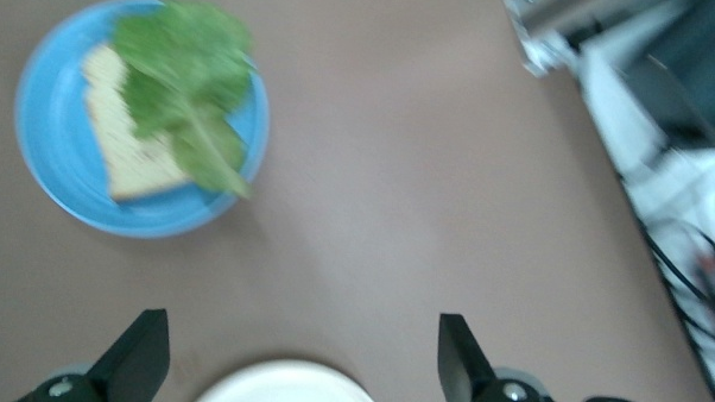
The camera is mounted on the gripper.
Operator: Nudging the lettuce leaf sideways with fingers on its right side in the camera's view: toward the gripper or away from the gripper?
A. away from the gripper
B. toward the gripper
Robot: A
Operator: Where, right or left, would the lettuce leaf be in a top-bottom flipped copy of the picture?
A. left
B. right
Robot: A
